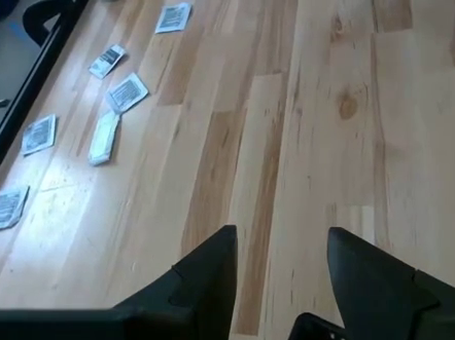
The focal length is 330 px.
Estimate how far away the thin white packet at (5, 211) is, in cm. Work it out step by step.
Real span ≈ 5.6 cm
Edge pixels: (0, 229), (13, 188)
Span in the image = √((13 - 0)² + (229 - 188)²) = 43 px
Distance from the camera = focal length × real span / span in the image = 330 × 5.6 / 43 = 43.0 cm
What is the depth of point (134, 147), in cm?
40.1
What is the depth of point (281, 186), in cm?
31.7
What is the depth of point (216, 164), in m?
0.352
